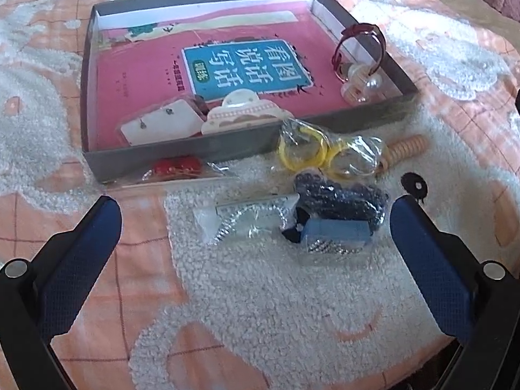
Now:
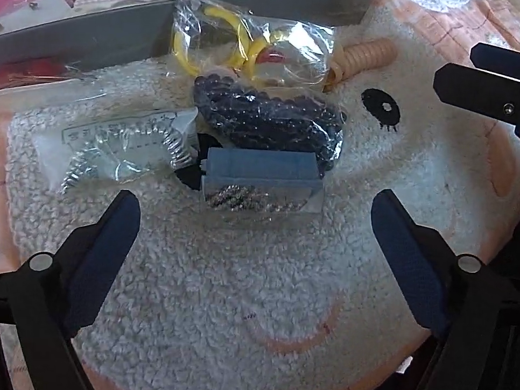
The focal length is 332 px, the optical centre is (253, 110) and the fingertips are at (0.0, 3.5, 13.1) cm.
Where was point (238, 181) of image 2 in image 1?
[323, 237]
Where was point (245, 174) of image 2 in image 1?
[327, 233]
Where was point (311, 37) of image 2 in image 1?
[367, 145]
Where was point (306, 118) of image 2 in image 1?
[363, 200]
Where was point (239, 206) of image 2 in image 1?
[322, 251]
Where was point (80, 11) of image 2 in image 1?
[213, 124]
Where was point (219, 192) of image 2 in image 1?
[311, 244]
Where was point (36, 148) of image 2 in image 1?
[196, 217]
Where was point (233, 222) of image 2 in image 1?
[318, 261]
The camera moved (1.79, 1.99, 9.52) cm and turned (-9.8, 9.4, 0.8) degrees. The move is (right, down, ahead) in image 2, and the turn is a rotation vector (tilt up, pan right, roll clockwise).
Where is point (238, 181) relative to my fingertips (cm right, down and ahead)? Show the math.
In image 1: (323, 237)
Lens distortion: too large to triangulate
Depth ≈ 11.5 cm
Right of the camera = (x - centre x) × depth / focal length = (238 - 253) × 11.5 / 332 = -0.5 cm
Down from the camera = (y - centre y) × depth / focal length = (181 - 110) × 11.5 / 332 = 2.5 cm
Offset = (right, down, depth) - fingertips = (-0.5, 2.5, 11.5) - (0.0, 3.5, 13.1) = (-0.5, -1.0, -1.6) cm
Between the fingers? maybe
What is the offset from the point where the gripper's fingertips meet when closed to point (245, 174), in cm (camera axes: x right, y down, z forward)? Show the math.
In image 1: (327, 233)
Lens distortion: too large to triangulate
Depth ≈ 11.6 cm
Right of the camera = (x - centre x) × depth / focal length = (245 - 253) × 11.6 / 332 = -0.3 cm
Down from the camera = (y - centre y) × depth / focal length = (174 - 110) × 11.6 / 332 = 2.2 cm
Offset = (right, down, depth) - fingertips = (-0.3, 2.2, 11.6) - (0.0, 3.5, 13.1) = (-0.3, -1.3, -1.5) cm
Between the fingers? maybe
